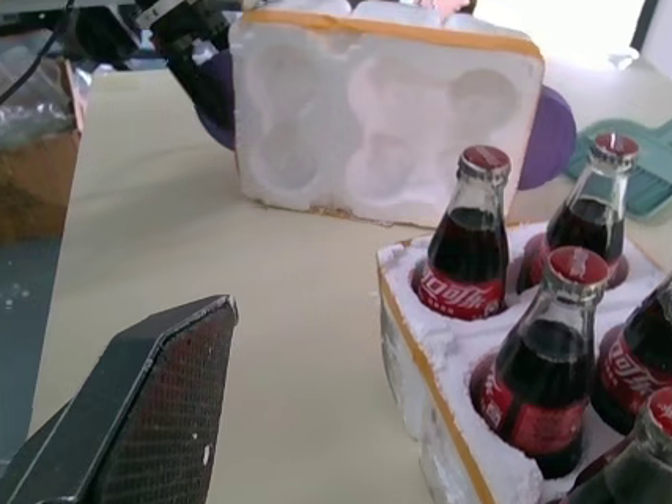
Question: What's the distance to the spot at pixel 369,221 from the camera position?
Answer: 598 mm

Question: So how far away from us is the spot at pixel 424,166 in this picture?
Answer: 540 mm

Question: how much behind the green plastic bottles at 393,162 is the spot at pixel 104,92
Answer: not in view

